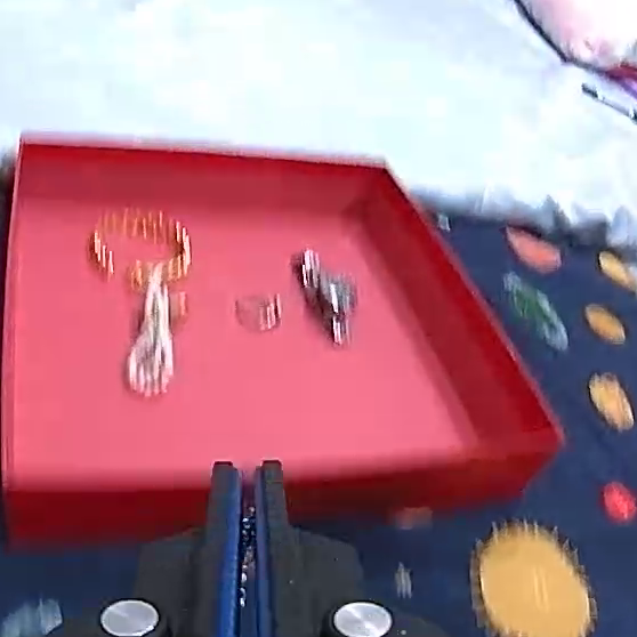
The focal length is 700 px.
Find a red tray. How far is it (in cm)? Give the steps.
Location: (427, 410)
Edges: (3, 341), (507, 341)
Size in the image = 507 - 3 = 504 px
Actual size ≈ 25.5 cm
Distance from the camera = focal length · actual size / size in the image = 700 · 25.5 / 504 = 35.4 cm
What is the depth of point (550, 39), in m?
0.982
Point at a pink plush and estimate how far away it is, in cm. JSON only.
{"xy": [604, 7], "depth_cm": 91.4}
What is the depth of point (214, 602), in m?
0.083
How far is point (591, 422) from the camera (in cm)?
38.1
